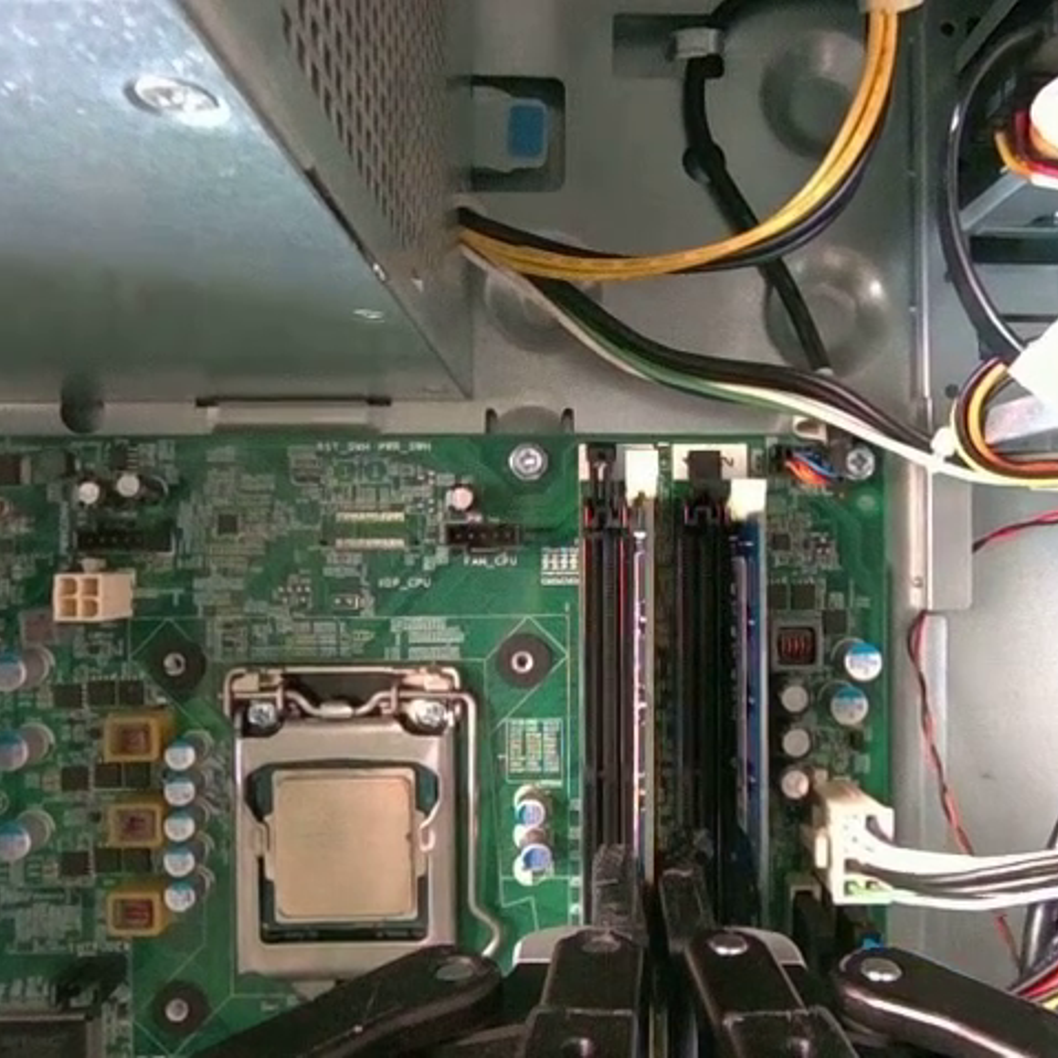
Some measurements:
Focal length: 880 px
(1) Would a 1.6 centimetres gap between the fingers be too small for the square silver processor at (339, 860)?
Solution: Yes.
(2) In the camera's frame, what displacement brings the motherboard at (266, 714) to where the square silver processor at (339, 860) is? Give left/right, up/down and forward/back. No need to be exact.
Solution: Right by 2 centimetres, down by 3 centimetres and back by 0 centimetres.
